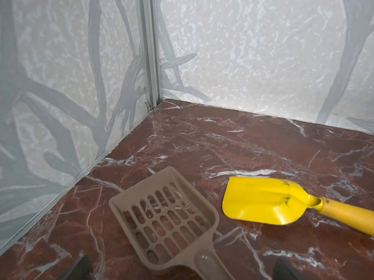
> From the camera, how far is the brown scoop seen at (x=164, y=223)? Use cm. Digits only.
21.5
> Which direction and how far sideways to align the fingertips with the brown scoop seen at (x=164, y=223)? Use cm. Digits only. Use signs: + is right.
-1.8
